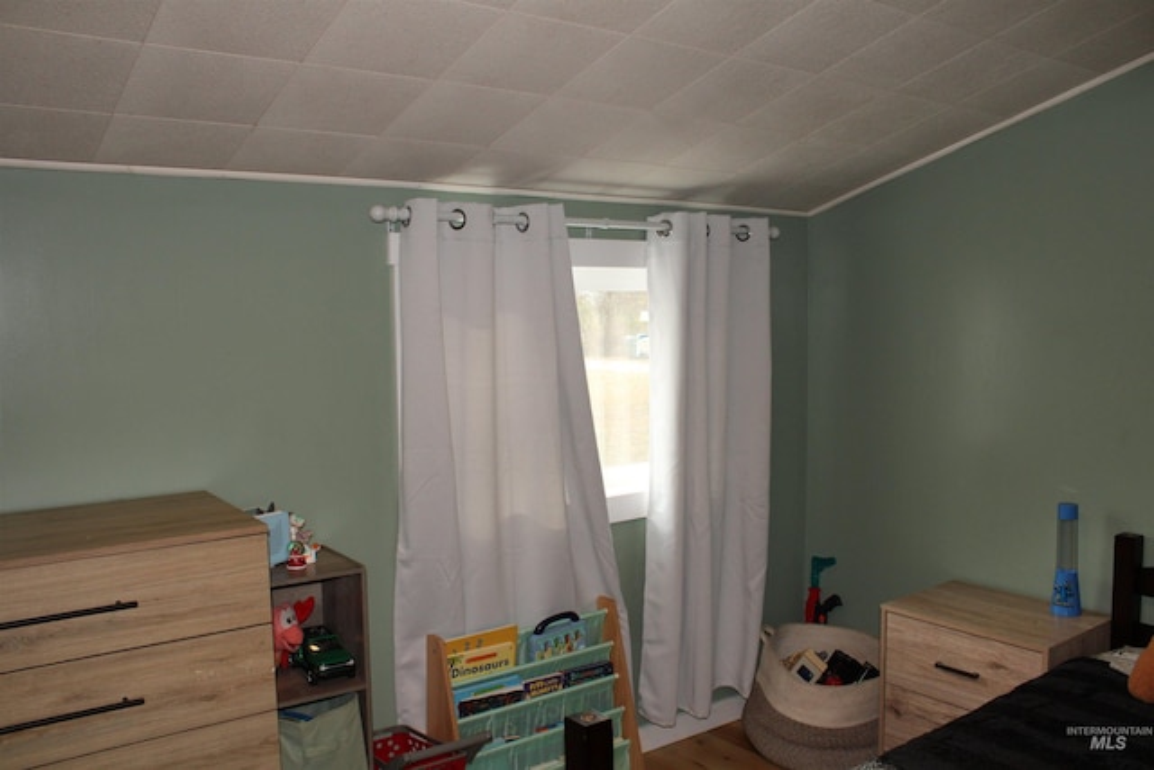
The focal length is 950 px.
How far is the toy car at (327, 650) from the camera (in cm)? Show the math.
Edge pixels: (291, 660), (355, 660)
Actual span ≈ 15.8 cm
Span in the image = 355 - 291 = 64 px
Distance = focal length * actual span / span in the image = 950 * 15.8 / 64 = 234.5 cm
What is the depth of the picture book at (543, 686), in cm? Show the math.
Edge pixels: (524, 689), (563, 681)
Actual span ≈ 11.8 cm
Span in the image = sqrt((563 - 524)^2 + (689 - 681)^2) = 40 px
Distance = focal length * actual span / span in the image = 950 * 11.8 / 40 = 280.2 cm
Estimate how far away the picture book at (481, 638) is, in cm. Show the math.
Edge pixels: (444, 645), (518, 634)
Actual span ≈ 22.0 cm
Span in the image = sqrt((518 - 444)^2 + (645 - 634)^2) = 75 px
Distance = focal length * actual span / span in the image = 950 * 22.0 / 75 = 278.7 cm
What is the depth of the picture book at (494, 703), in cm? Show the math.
Edge pixels: (457, 710), (525, 692)
Actual span ≈ 19.8 cm
Span in the image = sqrt((525 - 457)^2 + (710 - 692)^2) = 70 px
Distance = focal length * actual span / span in the image = 950 * 19.8 / 70 = 268.7 cm
